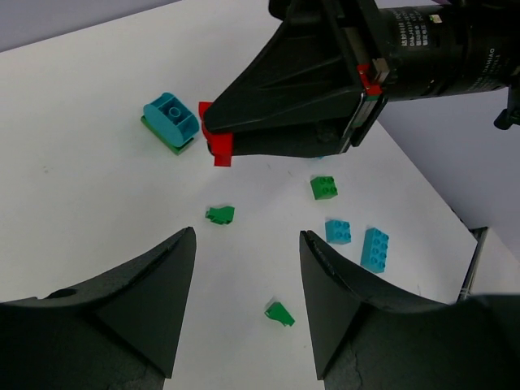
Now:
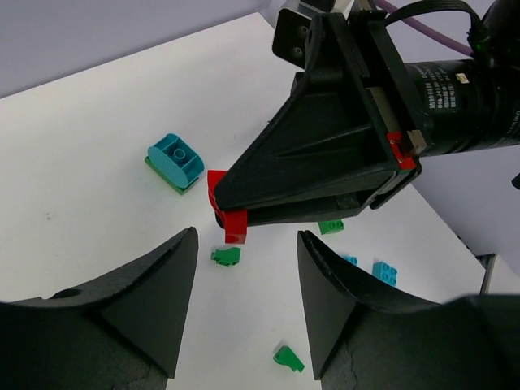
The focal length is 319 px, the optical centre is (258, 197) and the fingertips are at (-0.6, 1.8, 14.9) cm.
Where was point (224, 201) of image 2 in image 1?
[211, 124]
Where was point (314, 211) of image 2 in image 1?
[296, 143]
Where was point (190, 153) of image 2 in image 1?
[185, 111]
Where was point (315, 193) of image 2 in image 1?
[292, 117]
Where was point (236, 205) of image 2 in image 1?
[221, 127]
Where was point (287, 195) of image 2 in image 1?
[266, 118]
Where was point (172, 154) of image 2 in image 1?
[168, 112]
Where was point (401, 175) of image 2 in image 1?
[370, 102]
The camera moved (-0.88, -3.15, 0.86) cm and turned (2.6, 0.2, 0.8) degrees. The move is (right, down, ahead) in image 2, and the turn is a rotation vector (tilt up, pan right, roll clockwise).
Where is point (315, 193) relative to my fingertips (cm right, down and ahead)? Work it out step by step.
Same point in image 1: (292, 117)
Lens distortion: small
With the camera's turn undone = (292, 117) rotated by (-2.6, -0.2, -0.8) degrees = (290, 132)
Parallax in y = 132 - 193 = -61 px
Pixels from centre = 132 - 197 = -65 px
Depth = (focal length * move down - pixels from centre * move ahead) / parallax = (319 * (-3.15) - (-65) * 0.86) / (-61) = (-1004.85 - (-55.9)) / (-61) = -948.95 / (-61) = 15.6 cm
Right of the camera = (x - centre x) * depth / focal length = (315 - 258) * 15.6 / 319 = 2.8 cm
Down from the camera = (y - centre y) * depth / focal length = (193 - 197) * 15.6 / 319 = -0.2 cm
Offset = (right, down, depth) - fingertips = (2.8, -0.2, 15.6) - (-0.6, 1.8, 14.9) = (3.4, -2.0, 0.7) cm
Would closing now pinch that exact spot? no
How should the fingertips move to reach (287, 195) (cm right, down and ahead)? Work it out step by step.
Same point in image 1: (266, 118)
Lens distortion: small
With the camera's turn undone = (266, 118) rotated by (-2.6, -0.2, -0.8) degrees = (264, 133)
Parallax in y = 133 - 195 = -62 px
Pixels from centre = 133 - 197 = -64 px
Depth = (focal length * move down - pixels from centre * move ahead) / parallax = (319 * (-3.15) - (-64) * 0.86) / (-62) = (-1004.85 - (-55.04)) / (-62) = -949.81 / (-62) = 15.3 cm
Right of the camera = (x - centre x) * depth / focal length = (287 - 258) * 15.3 / 319 = 1.4 cm
Down from the camera = (y - centre y) * depth / focal length = (195 - 197) * 15.3 / 319 = -0.1 cm
Offset = (right, down, depth) - fingertips = (1.4, -0.1, 15.3) - (-0.6, 1.8, 14.9) = (2.0, -1.9, 0.4) cm
Would closing now pinch that exact spot? no
